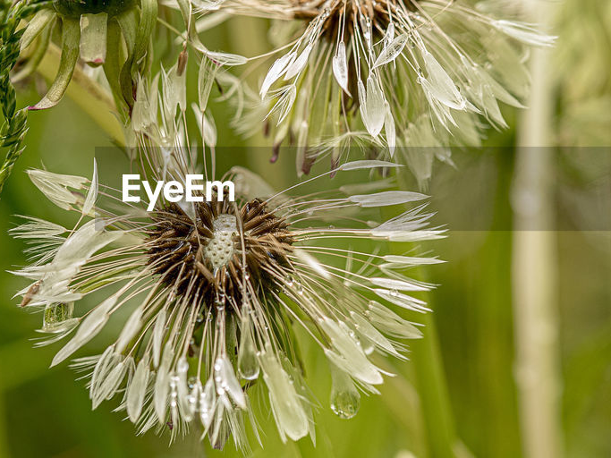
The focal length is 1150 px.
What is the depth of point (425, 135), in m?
0.121
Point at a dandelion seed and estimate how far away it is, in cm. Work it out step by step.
Position in the image: (379, 38)
Edge pixels: (221, 7), (551, 42)
Size in the image = sqrt((551 - 221)**2 + (42 - 7)**2) = 332 px
Actual size ~ 3.5 cm
Distance = focal length * actual size / size in the image = 1150 * 3.5 / 332 = 12.1 cm
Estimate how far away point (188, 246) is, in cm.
11.2
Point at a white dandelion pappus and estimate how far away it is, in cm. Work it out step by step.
Position in the image: (224, 296)
Edge pixels: (21, 292), (427, 307)
Size in the image = sqrt((427 - 21)**2 + (307 - 292)**2) = 406 px
Actual size ~ 3.9 cm
Distance = focal length * actual size / size in the image = 1150 * 3.9 / 406 = 11.0 cm
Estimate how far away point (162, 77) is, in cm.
11.2
